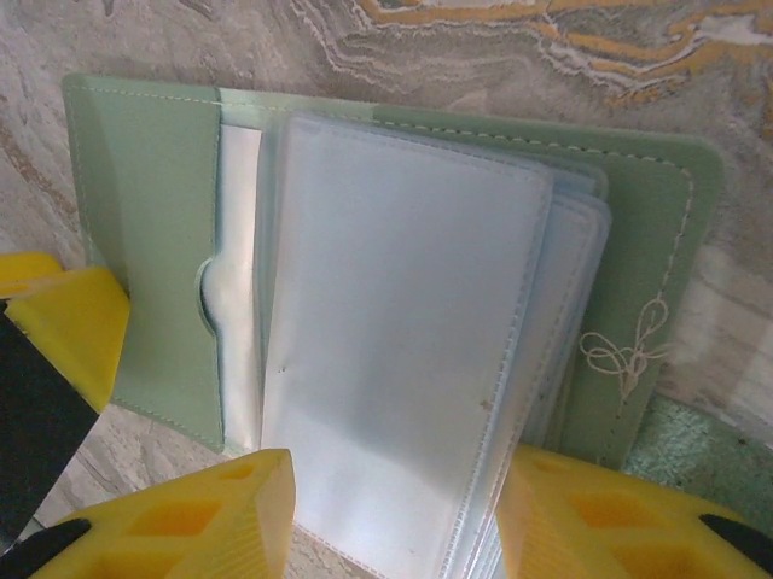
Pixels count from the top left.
What's the sideways correction so the jaws line up with the card holder @ <144, 218>?
1. right 7.1 centimetres
2. left 7.1 centimetres
Answer:
2
What's the sideways correction so the jaws line up with the thumb notch @ <213, 290>?
1. left 4.9 centimetres
2. right 4.9 centimetres
Answer:
1
Distance the end effector must still advance to come level with the thumb notch @ <213, 290>?
1. 11.8 centimetres
2. 7.5 centimetres
3. 4.8 centimetres
4. 18.6 centimetres
Answer:
3
how far is the card holder @ <144, 218> off the gripper line vertically in the hand cam
1. up 3.3 centimetres
2. down 3.3 centimetres
Answer:
1
In the gripper's camera frame: up or down to point at the thumb notch @ <213, 290>?
1. down
2. up
Answer:
2
If the end effector travels 12 centimetres straight along where it's pointed, does it stop short of the card holder @ <144, 218>?
1. No
2. Yes
Answer:
1
